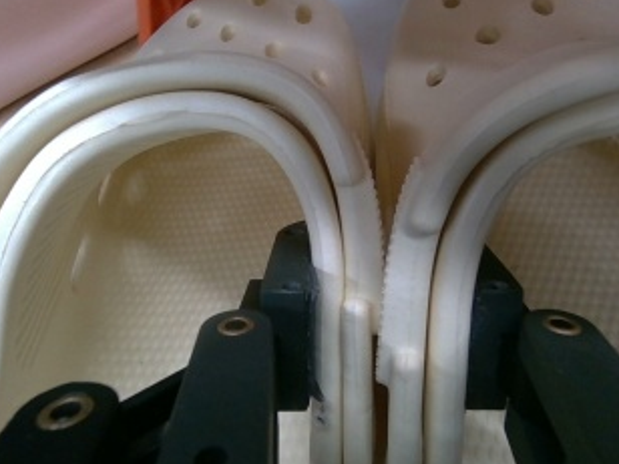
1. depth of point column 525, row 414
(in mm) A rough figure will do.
~66 millimeters.
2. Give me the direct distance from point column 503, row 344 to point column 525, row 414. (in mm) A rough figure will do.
~12 millimeters.
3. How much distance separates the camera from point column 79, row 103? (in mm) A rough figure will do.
~87 millimeters.
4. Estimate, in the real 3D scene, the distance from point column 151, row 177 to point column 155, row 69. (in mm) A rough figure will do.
~115 millimeters.
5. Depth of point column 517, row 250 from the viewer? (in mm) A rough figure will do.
~147 millimeters.
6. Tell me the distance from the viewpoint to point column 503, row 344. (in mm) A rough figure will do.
~74 millimeters.
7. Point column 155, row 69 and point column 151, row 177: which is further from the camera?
Point column 151, row 177.
